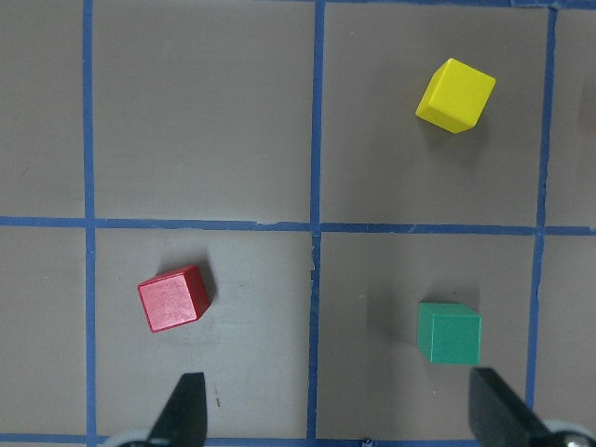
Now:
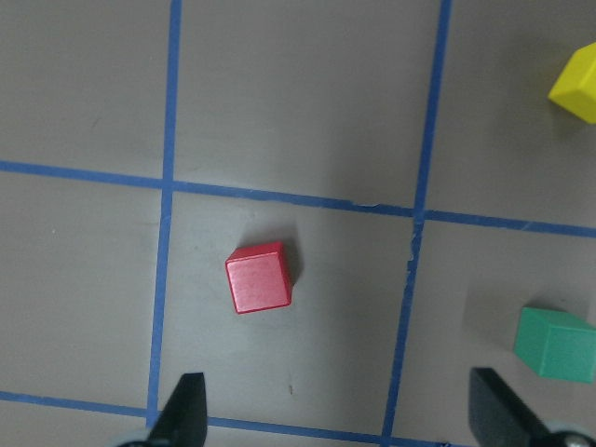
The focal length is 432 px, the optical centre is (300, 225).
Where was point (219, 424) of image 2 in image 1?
hidden
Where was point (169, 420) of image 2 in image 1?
on the gripper
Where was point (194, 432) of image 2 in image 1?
on the gripper
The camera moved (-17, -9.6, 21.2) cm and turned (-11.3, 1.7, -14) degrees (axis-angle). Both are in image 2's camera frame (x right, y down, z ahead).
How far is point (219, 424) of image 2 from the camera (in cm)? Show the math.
Same point in image 1: hidden, so can't triangulate
Depth by eye ≈ 45.1 cm
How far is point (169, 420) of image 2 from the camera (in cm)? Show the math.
Same point in image 1: it moves with the camera, so can't triangulate
Depth by eye ≈ 11.5 cm
